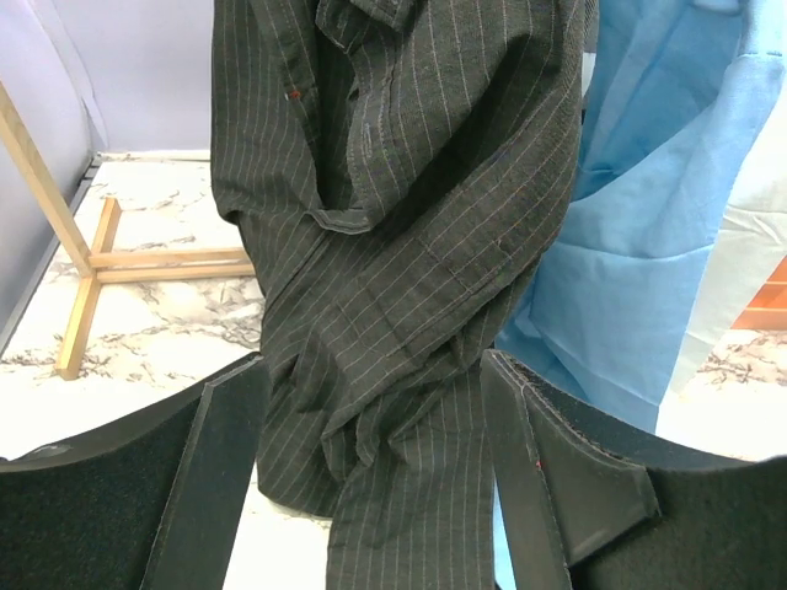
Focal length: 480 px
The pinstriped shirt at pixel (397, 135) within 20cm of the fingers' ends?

Yep

